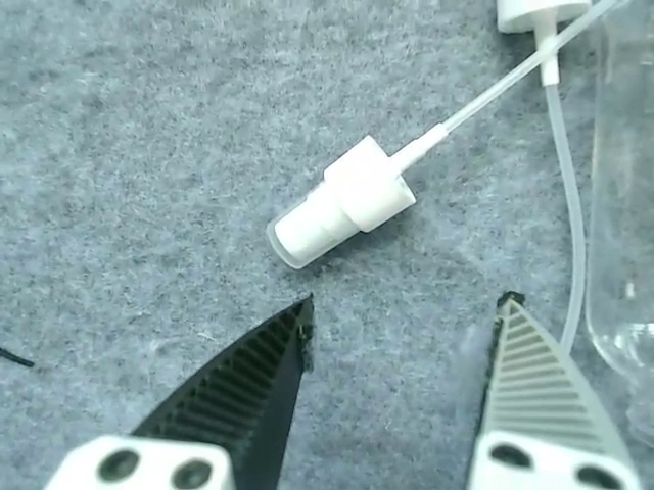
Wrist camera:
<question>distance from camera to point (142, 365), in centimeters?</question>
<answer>15.9 centimeters</answer>
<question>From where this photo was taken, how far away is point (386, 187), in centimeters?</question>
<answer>12.1 centimeters</answer>
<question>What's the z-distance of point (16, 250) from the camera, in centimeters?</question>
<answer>16.1 centimeters</answer>
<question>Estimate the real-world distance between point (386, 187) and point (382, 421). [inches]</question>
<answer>3.1 inches</answer>
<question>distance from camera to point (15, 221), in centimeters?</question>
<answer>16.0 centimeters</answer>
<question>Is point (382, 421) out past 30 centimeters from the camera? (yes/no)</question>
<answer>No</answer>
